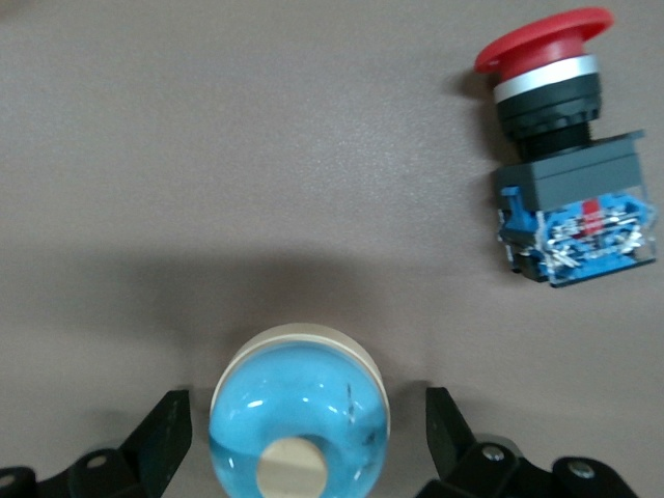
The picture puts the bell at pixel (301,405) at a depth of 12 cm.
The picture puts the surface at (107,439) at a depth of 15 cm.
When the surface at (378,411) and the surface at (168,292) are compared by distance to the camera, the closer is the surface at (378,411).
In this image, the depth of the surface at (300,172) is roughly 15 cm.
The distance between the lens and the surface at (79,328) is 15 cm.
The distance between the lens and the surface at (195,221) is 15 cm.
